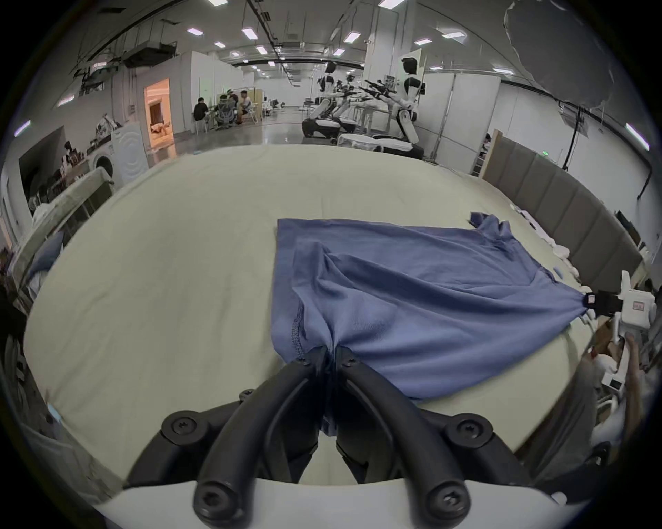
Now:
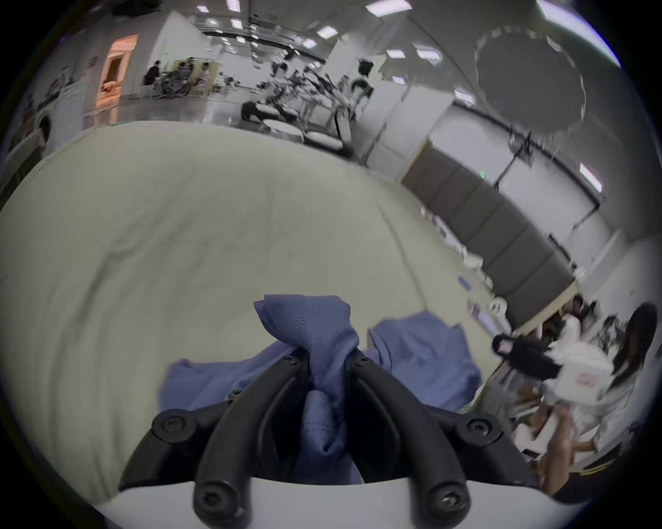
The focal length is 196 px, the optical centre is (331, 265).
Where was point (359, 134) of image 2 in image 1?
[422, 132]
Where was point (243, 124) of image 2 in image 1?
[308, 141]
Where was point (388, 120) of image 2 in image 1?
[446, 113]
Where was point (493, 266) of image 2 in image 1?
[577, 254]
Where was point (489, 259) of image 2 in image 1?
[573, 248]
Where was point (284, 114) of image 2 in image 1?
[343, 125]
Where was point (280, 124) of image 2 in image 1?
[358, 137]
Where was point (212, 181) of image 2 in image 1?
[364, 198]
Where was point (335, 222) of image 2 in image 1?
[466, 227]
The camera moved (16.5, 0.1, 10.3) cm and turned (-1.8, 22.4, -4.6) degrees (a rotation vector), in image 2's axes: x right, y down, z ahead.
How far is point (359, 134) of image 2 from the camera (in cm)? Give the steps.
Match in image 1: (422, 132)
Lens distortion: too large to triangulate
Depth ≈ 323.6 cm
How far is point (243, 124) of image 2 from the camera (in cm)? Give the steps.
Match in image 1: (308, 141)
Lens distortion: too large to triangulate
Depth ≈ 257.3 cm
